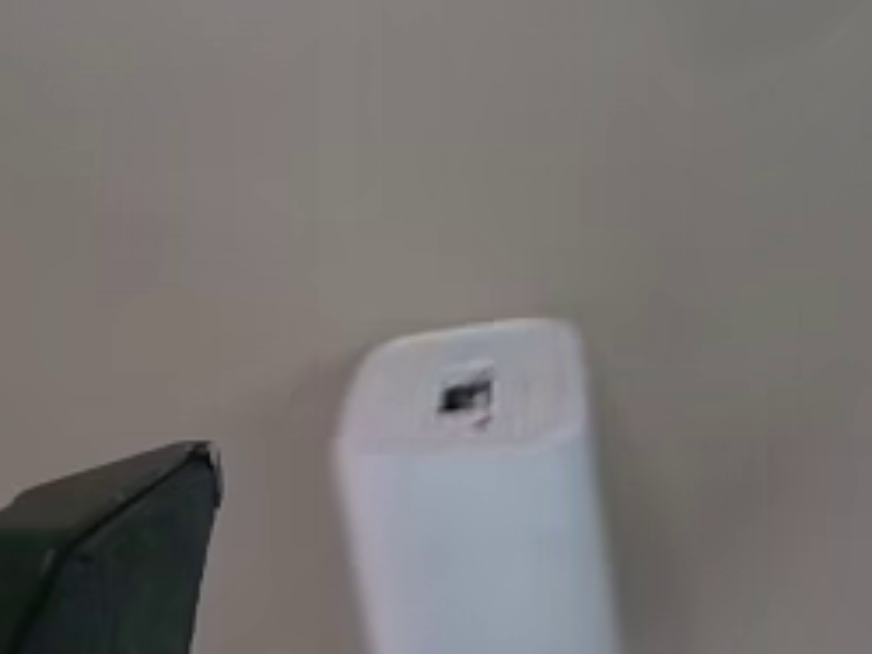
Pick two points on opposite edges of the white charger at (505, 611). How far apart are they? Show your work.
Physical size: about 2.1 cm
Opposite edges: (369, 630), (612, 597)
Size in the image = sqrt((612 - 369)^2 + (630 - 597)^2) = 245 px
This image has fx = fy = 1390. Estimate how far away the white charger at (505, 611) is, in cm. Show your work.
Depth = focal length * physical size / size in the image = 1390 * 2.1 / 245 = 11.9 cm
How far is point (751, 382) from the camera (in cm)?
13.2
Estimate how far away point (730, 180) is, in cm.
12.5
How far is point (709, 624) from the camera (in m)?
0.138
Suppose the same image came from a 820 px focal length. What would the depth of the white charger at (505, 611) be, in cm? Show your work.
Depth = focal length * physical size / size in the image = 820 * 2.1 / 245 = 7.0 cm
